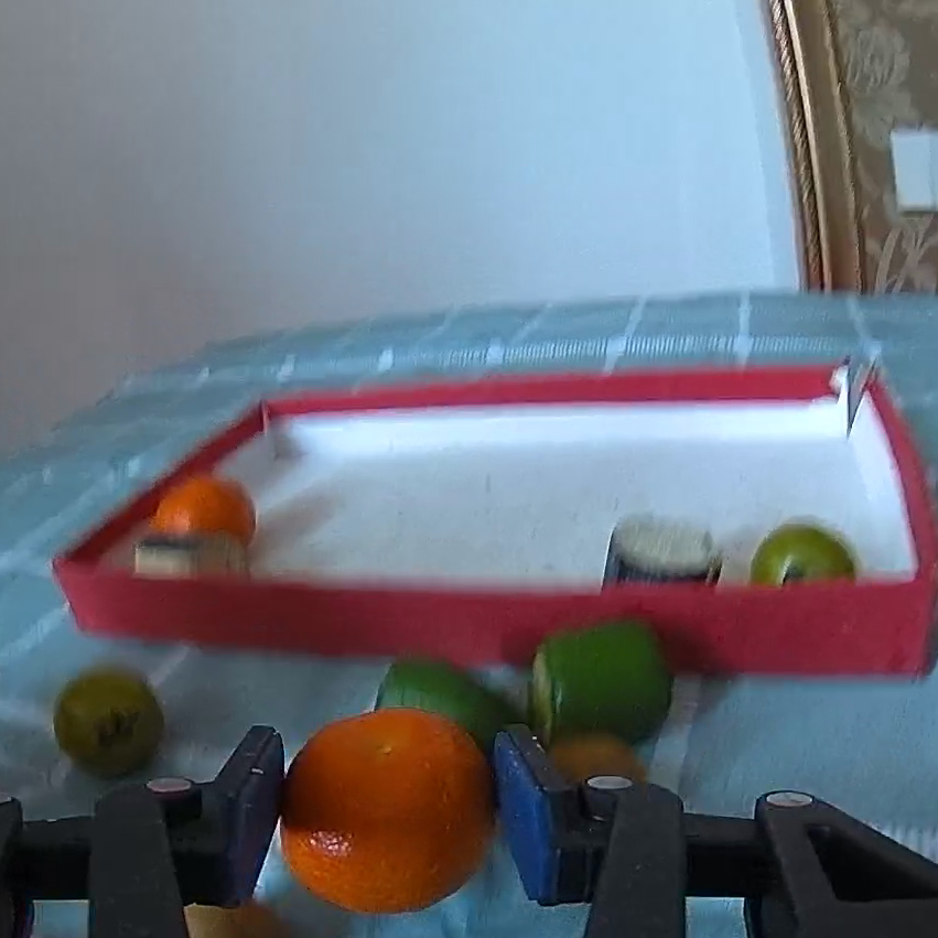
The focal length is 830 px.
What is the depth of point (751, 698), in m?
0.214
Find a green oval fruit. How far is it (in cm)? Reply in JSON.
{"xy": [606, 677], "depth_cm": 20.0}
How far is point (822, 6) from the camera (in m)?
0.639
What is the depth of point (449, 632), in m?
0.248
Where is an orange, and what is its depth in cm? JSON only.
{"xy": [203, 503], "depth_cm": 33.4}
